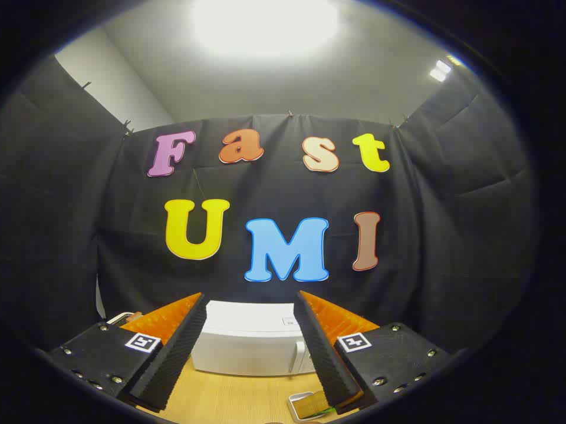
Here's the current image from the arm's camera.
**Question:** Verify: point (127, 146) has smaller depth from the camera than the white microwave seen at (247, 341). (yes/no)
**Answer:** no

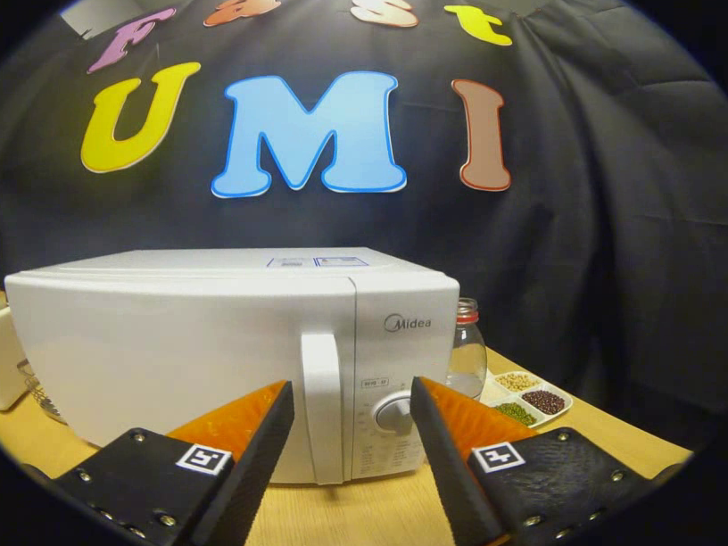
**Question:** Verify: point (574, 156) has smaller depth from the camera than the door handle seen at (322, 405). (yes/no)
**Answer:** no

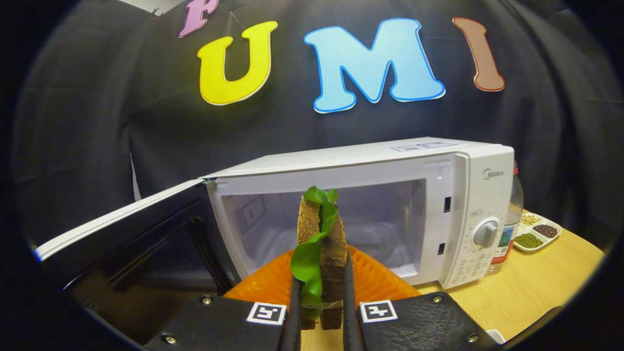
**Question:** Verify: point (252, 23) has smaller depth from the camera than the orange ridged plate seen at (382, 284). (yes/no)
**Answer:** no

